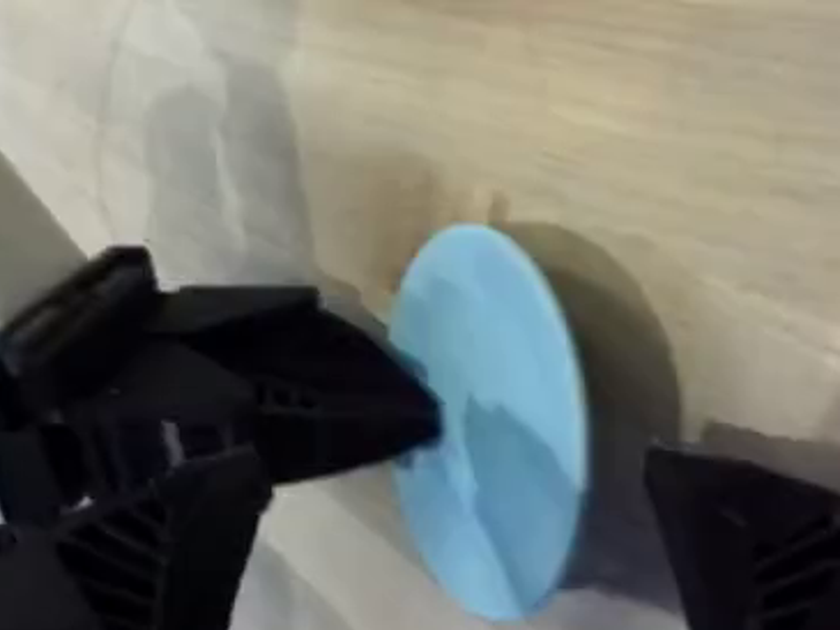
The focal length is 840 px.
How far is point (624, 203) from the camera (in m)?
0.23
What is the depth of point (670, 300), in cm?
22.3
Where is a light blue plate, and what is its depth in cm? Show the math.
Location: (491, 486)
Opposite edges: (482, 227), (500, 618)
Size in the image = √((500 − 482)² + (618 − 227)²) = 391 px
Actual size ≈ 11.1 cm
Depth = focal length × actual size / size in the image = 840 × 11.1 / 391 = 23.8 cm
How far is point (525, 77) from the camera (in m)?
0.24
